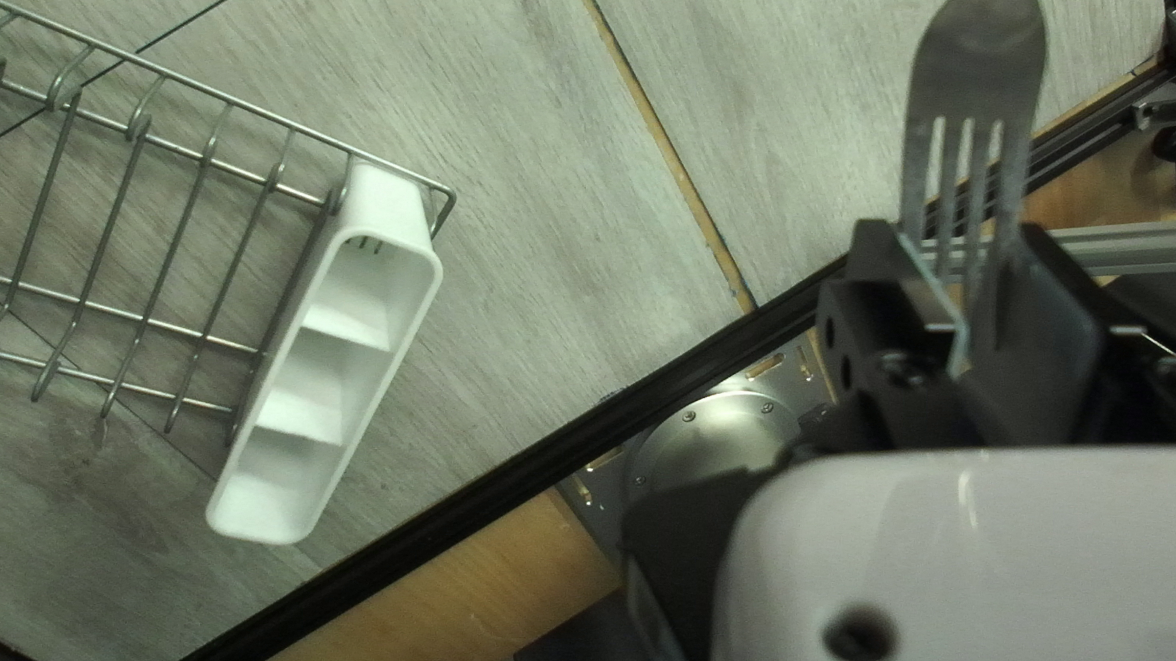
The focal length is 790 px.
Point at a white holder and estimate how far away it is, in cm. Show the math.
Location: (398, 203)
Edges: (239, 538), (416, 183)
Apparent size = √((416 - 239)² + (538 - 183)²) = 397 px
Physical size ≈ 17.4 cm
Distance from the camera = focal length · physical size / apparent size = 790 · 17.4 / 397 = 34.6 cm
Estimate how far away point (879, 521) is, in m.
0.074
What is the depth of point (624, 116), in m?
0.412
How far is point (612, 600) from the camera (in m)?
0.588
